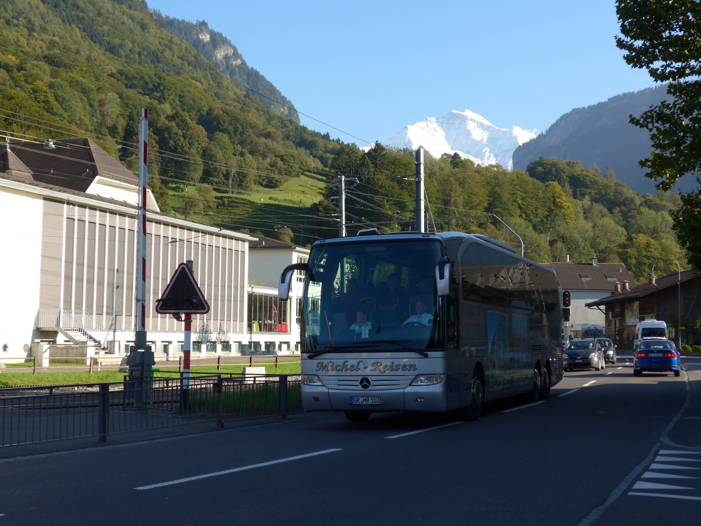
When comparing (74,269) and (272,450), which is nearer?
(272,450)

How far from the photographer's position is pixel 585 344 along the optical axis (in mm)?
44688

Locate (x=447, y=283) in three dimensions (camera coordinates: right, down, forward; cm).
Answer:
(162, 35, 1416)

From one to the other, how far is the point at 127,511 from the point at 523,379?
1499 cm

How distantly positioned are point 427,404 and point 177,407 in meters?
4.90

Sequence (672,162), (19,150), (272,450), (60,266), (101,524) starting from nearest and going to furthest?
(101,524) → (272,450) → (672,162) → (60,266) → (19,150)

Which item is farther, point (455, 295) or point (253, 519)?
point (455, 295)

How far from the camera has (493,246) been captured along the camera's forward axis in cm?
1914

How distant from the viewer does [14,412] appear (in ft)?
39.5

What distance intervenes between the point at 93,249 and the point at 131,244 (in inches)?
171

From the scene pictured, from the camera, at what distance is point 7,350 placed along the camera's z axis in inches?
2058

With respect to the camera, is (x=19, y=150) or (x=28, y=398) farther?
(x=19, y=150)

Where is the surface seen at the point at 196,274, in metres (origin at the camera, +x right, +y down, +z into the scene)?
(-12.98, 1.01, 71.12)

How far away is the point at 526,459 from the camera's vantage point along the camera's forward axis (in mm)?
10992

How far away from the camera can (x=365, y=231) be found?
16.9 meters

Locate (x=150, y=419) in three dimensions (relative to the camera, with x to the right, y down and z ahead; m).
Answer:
(-3.58, 2.81, 15.09)

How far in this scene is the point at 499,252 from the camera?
768 inches

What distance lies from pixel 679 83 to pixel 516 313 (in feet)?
24.3

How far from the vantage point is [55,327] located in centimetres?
5519

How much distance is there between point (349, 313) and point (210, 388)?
3432mm

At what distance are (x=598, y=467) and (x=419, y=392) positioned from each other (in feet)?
15.0

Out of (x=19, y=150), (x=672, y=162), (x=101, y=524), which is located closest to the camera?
(x=101, y=524)

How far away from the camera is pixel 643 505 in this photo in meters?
7.93
